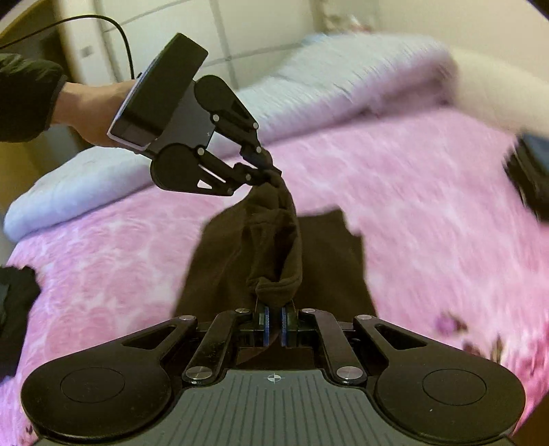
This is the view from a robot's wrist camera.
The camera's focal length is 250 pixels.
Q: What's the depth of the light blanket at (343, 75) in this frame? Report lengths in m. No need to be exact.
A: Looks like 0.55 m.
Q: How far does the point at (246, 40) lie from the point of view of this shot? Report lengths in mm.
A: Roughly 1421 mm.
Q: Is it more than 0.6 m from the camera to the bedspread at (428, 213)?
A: no
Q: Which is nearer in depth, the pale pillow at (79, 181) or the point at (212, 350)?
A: The point at (212, 350).
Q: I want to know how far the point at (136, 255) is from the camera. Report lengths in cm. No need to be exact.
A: 42 cm.
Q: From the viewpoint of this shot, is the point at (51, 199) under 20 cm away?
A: no
